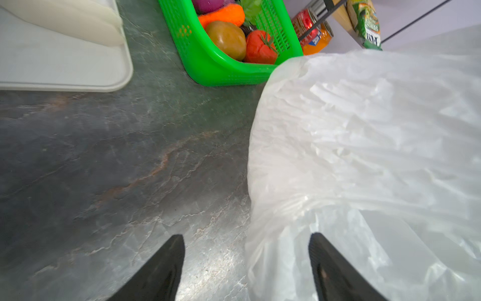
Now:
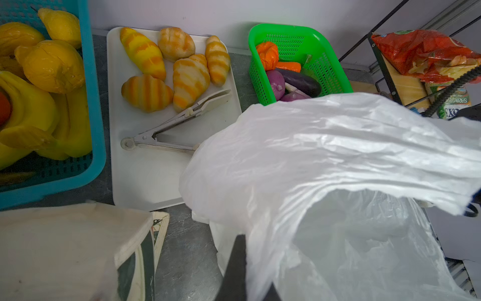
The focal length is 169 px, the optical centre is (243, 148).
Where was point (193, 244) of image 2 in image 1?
out of view
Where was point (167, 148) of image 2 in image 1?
out of view
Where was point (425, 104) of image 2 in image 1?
[347, 22]
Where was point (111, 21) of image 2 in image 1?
out of view
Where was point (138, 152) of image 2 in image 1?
out of view
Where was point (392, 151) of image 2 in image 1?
moved
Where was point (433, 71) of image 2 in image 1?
out of view
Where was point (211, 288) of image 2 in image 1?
out of view
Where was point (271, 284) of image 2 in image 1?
moved
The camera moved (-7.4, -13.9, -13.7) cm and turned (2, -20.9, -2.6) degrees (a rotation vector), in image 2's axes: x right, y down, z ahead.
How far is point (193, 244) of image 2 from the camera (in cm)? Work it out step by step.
Match in image 1: out of view, so can't triangulate
Depth by eye ≈ 31.8 cm
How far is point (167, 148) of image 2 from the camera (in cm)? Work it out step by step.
Match in image 1: out of view, so can't triangulate
Depth by eye ≈ 32.4 cm
